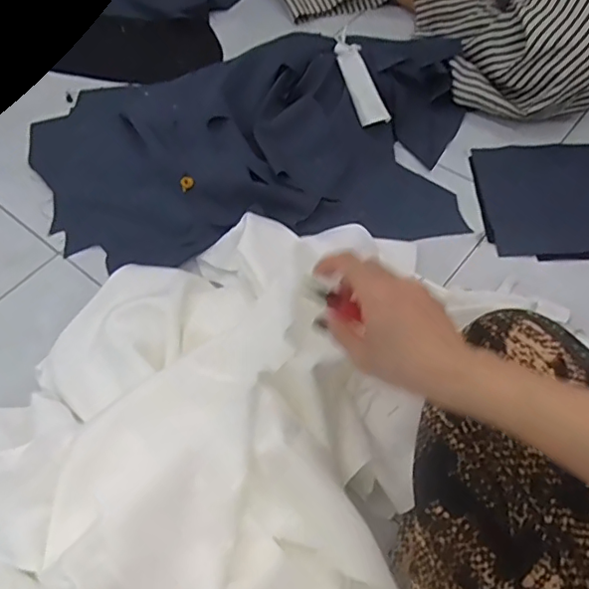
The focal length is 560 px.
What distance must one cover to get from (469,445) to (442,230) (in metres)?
0.324

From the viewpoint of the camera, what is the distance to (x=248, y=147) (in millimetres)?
664

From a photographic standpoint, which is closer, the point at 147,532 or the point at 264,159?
the point at 147,532

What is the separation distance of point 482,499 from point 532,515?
34 mm

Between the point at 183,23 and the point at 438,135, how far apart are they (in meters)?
0.460

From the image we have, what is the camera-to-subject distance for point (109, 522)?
41.9 cm

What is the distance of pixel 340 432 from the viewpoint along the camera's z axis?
1.600 feet

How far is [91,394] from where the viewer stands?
53.2 centimetres

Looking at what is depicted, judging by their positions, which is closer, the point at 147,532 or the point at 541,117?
the point at 147,532

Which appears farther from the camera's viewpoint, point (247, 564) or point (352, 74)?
point (352, 74)

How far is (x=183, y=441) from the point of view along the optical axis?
18.30 inches

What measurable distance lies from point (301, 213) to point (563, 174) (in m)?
0.335

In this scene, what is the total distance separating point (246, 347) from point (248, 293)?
4.15 inches

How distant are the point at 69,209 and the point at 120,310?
241 mm

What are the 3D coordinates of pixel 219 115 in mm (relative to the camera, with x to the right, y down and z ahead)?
(-93, -220, 691)

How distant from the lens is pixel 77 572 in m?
0.390

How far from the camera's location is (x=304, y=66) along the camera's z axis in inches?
28.23

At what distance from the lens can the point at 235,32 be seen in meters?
0.891

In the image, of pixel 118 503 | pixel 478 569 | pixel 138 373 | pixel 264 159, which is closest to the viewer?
pixel 478 569

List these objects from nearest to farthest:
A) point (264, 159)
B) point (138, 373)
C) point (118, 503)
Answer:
1. point (118, 503)
2. point (138, 373)
3. point (264, 159)

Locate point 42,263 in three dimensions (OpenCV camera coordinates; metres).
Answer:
(-0.306, -0.038, 0.679)

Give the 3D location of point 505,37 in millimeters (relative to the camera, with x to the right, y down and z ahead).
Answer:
(259, -315, 684)

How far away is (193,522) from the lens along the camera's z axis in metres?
0.435
